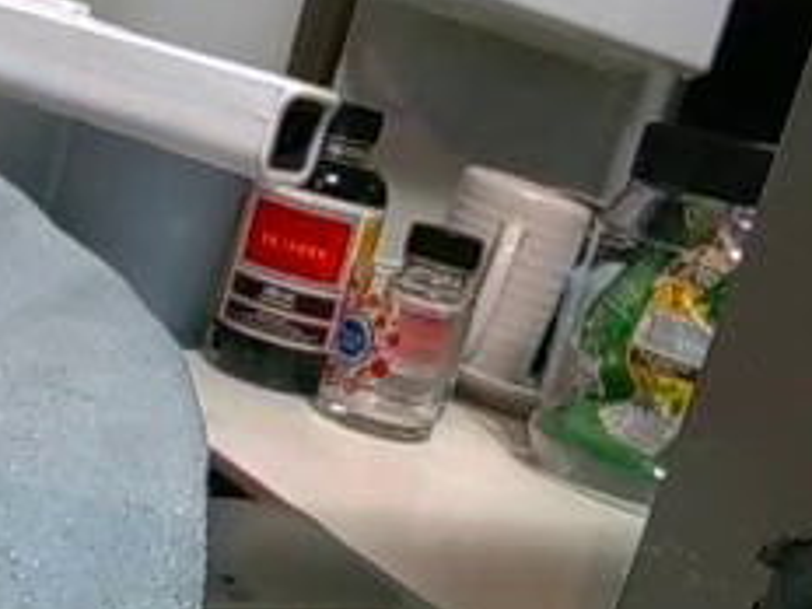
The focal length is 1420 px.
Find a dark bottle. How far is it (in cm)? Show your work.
Position in the image: (302, 239)
Opposite edges: (244, 222), (360, 261)
Size in the image = sqrt((360 - 244)^2 + (261 - 222)^2) = 122 px
Real size: about 5.7 cm
Depth = focal length * real size / size in the image = 1420 * 5.7 / 122 = 66.3 cm
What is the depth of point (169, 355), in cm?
36.4
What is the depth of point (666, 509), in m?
0.25
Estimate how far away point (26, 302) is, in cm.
39.6
